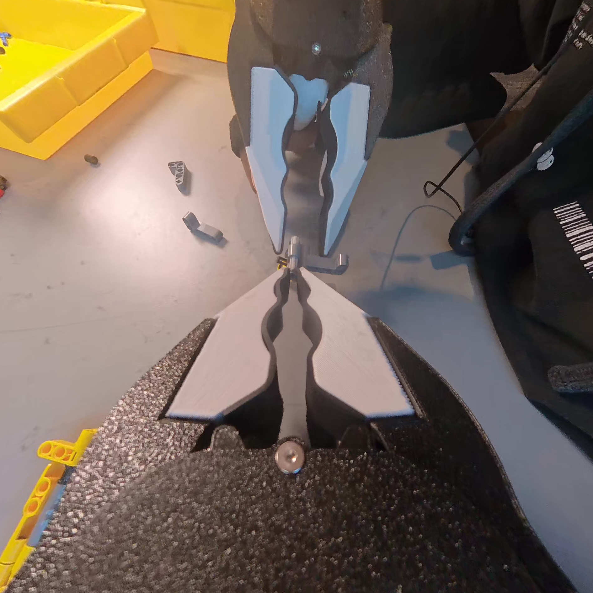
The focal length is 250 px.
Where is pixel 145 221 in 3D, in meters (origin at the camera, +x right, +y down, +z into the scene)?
(-0.129, -0.064, 0.218)

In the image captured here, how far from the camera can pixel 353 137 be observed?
0.153m

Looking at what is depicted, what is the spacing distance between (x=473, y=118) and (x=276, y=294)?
1.020ft

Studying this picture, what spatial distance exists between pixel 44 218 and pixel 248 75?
0.215m

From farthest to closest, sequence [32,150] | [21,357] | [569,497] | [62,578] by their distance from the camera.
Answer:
[32,150]
[21,357]
[569,497]
[62,578]

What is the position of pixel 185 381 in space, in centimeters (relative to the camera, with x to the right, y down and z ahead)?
(-3.2, 2.4, 7.2)

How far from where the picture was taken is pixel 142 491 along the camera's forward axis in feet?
0.155

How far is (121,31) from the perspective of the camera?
0.260 metres

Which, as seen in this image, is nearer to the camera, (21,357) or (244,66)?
(244,66)

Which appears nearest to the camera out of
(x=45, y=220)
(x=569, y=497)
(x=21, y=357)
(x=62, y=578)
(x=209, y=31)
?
(x=62, y=578)

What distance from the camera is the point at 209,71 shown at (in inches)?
12.60

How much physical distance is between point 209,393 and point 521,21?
15.24 inches

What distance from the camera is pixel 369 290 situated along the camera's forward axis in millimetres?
186

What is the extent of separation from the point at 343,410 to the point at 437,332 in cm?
13.4

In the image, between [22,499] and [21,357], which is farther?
[21,357]

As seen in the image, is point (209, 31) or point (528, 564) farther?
point (209, 31)

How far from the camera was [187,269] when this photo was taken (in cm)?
19.7

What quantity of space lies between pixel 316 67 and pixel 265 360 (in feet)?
0.564

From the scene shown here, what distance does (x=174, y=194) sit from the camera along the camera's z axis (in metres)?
0.231

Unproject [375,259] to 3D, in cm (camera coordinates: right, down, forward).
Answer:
(6.2, -2.9, 19.8)

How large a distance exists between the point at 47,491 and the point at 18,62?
50.3 cm

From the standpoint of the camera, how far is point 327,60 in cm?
14.4

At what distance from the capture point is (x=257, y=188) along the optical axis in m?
0.156
